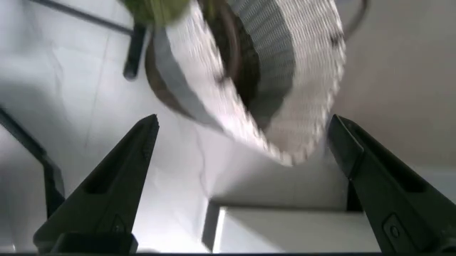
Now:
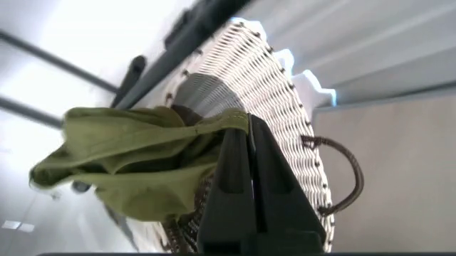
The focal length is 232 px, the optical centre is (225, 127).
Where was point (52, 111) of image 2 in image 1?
[94, 10]
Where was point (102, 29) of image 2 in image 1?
out of view
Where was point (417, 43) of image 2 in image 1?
out of view
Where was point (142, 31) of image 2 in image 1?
out of view
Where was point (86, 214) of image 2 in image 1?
[141, 96]
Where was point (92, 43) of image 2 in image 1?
out of view
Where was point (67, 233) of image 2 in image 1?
[131, 110]
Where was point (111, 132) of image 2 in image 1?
out of view
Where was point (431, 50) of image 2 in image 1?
out of view
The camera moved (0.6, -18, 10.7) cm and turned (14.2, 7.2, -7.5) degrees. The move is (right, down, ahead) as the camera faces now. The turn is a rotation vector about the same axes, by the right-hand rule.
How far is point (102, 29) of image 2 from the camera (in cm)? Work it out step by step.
Same point in image 1: out of view, so can't triangulate
Depth ≈ 65.3 cm
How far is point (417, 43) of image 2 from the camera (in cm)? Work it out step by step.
Same point in image 1: out of view, so can't triangulate
Depth ≈ 82.0 cm
